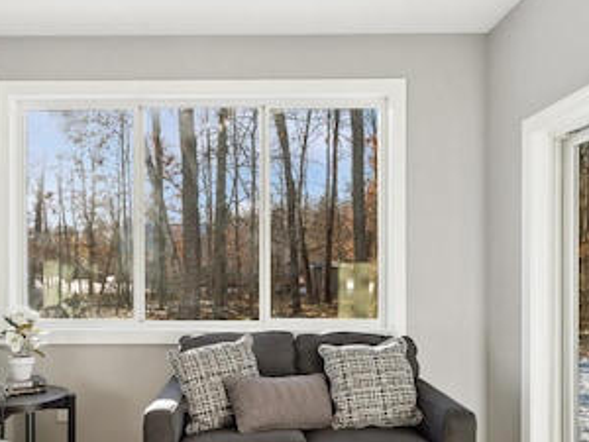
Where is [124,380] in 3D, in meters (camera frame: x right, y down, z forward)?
(-1.07, 1.00, 3.99)

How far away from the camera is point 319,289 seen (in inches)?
168

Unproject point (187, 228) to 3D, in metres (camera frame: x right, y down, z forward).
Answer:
(-0.70, 0.05, 4.22)

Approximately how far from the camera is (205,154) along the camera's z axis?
4270 millimetres

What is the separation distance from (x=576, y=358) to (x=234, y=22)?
2619 mm

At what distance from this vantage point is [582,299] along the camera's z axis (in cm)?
336

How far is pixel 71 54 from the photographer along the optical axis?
409 centimetres

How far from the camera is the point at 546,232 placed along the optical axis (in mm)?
3561

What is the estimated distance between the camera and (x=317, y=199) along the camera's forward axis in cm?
430

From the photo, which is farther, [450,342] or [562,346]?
[450,342]

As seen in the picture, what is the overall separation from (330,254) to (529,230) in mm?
1233

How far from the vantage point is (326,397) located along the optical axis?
3.34 meters

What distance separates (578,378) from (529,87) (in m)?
1.52

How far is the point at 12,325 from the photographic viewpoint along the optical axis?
3.62 metres

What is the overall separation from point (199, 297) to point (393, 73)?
186 centimetres

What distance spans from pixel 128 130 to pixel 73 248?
0.84 meters

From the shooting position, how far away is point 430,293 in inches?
163

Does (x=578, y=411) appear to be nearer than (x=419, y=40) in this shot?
Yes

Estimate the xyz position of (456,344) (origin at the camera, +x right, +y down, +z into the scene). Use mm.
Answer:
(993, 773, 4126)

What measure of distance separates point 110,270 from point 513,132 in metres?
2.56
